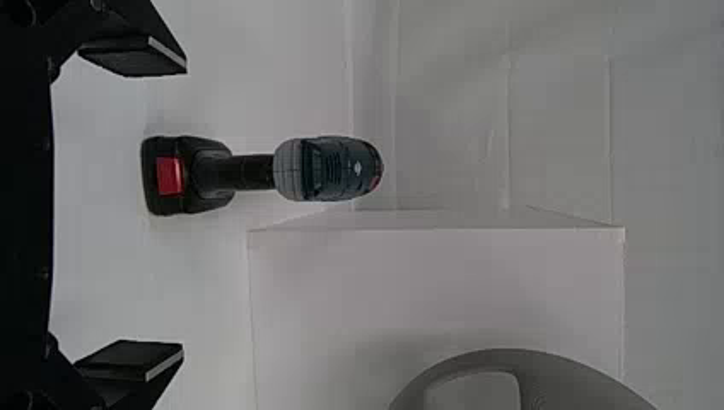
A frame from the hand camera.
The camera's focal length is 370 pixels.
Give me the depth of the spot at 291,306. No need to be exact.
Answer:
43 cm
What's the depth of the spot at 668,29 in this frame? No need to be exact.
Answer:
83 cm
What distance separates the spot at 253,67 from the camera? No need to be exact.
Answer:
47 cm
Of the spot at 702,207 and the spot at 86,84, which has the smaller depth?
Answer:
the spot at 86,84
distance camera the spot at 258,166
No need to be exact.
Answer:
28 cm
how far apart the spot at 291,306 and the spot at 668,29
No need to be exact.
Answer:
102 cm
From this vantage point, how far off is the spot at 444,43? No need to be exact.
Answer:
93 cm
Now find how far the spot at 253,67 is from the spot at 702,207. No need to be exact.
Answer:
100 cm
